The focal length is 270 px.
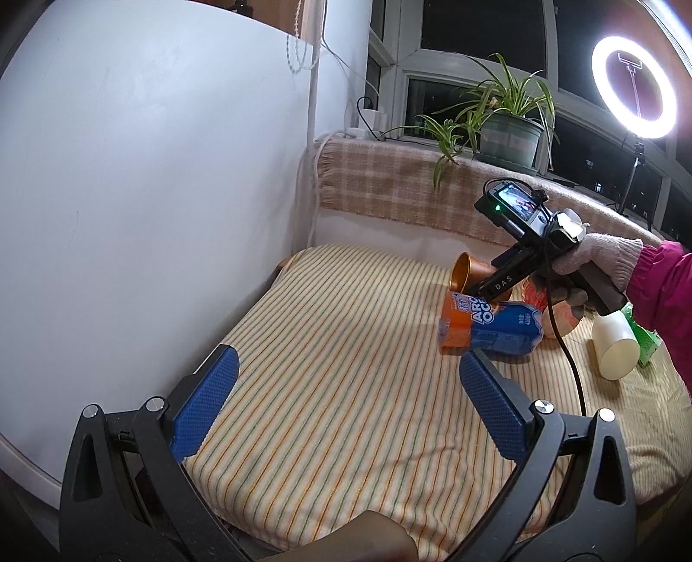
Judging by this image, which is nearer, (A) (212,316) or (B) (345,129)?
(A) (212,316)

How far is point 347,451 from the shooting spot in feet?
0.597

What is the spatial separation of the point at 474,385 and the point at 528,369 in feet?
0.829

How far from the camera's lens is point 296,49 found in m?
0.323

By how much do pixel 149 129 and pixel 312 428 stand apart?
1.018 ft

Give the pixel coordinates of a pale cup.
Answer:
[614,346]

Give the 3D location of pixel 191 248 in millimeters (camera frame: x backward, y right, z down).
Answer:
(-276, -184, -30)

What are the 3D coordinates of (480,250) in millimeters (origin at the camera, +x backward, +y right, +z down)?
(-449, 247, -43)

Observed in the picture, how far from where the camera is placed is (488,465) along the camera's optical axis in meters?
0.161

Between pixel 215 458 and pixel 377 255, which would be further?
pixel 377 255

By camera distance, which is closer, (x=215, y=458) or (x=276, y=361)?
(x=215, y=458)

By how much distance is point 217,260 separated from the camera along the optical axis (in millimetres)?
327

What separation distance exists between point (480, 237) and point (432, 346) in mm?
247

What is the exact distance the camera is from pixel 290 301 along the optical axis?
0.353 m

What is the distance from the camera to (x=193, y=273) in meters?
0.288

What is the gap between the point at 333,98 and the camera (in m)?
0.486

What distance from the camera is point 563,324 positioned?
0.937ft

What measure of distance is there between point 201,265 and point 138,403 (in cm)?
19.4
